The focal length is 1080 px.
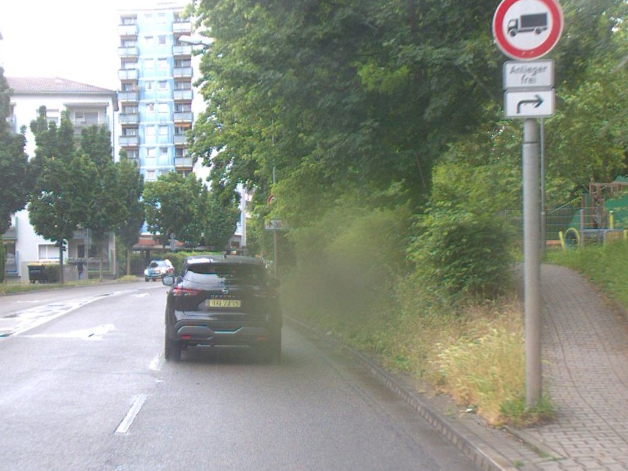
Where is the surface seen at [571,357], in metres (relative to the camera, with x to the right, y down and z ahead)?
(2.92, 1.33, 12.39)

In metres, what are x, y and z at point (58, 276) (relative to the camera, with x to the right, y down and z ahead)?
(-17.94, 2.74, 75.53)

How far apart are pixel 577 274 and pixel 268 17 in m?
7.80

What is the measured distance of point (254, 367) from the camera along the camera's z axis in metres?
15.9

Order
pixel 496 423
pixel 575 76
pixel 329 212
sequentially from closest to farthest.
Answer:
1. pixel 496 423
2. pixel 575 76
3. pixel 329 212

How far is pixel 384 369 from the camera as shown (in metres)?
15.1

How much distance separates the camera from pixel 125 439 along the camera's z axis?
29.8ft

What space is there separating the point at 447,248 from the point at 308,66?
600 centimetres

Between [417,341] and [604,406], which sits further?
[417,341]

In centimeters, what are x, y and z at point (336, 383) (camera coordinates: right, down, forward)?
(29, 181, 1392)

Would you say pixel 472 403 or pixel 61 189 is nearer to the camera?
pixel 472 403

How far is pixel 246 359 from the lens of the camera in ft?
53.2

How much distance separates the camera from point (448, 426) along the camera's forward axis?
1004 centimetres

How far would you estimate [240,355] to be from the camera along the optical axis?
52.0ft

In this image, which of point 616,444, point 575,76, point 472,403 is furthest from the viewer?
point 575,76

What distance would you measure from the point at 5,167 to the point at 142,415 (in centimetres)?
4482

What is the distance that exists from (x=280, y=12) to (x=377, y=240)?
15.6 ft

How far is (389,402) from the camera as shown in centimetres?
1203

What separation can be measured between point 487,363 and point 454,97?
25.8 feet

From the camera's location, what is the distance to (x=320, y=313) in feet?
84.2

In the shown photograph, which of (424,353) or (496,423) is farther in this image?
(424,353)

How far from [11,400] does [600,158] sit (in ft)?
164

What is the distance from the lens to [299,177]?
34538 millimetres
